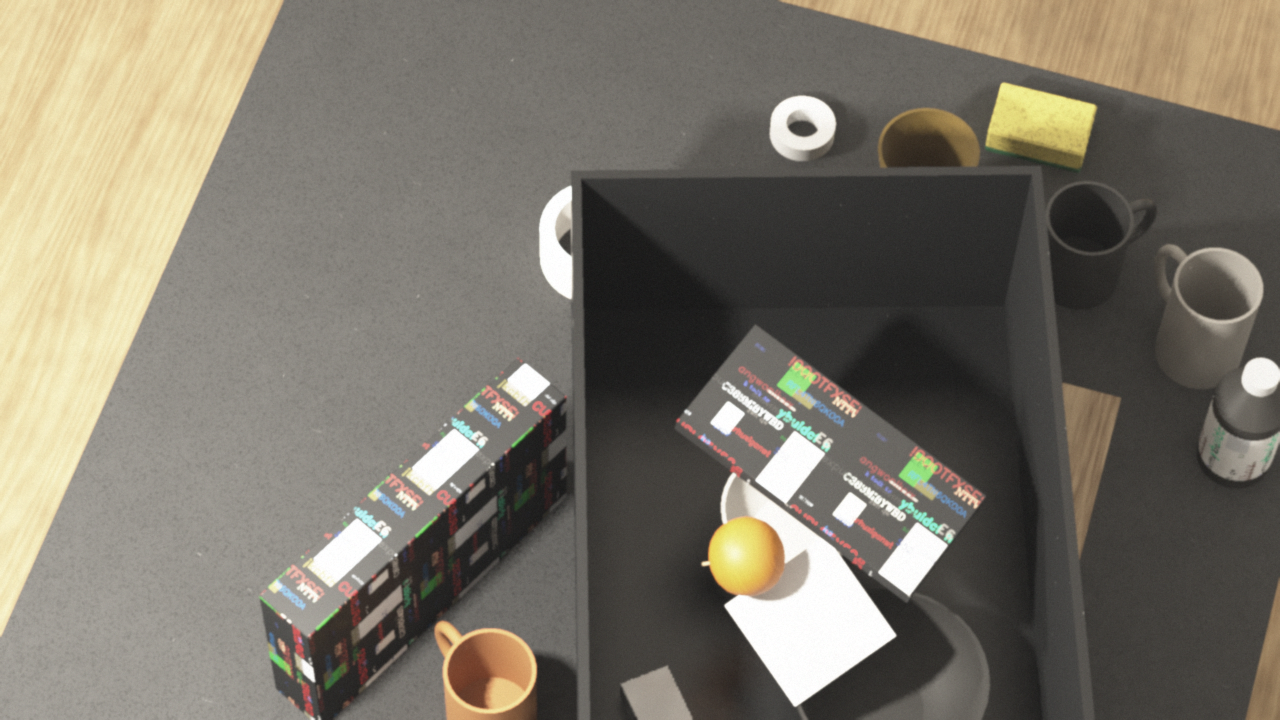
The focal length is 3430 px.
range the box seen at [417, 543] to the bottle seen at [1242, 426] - 2 ft.
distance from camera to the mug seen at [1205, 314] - 10 ft.
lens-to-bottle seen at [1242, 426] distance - 10 ft.
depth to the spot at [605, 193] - 10 ft.
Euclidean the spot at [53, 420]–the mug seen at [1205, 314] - 5 ft.
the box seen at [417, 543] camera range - 9 ft.
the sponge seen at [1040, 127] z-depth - 10 ft.
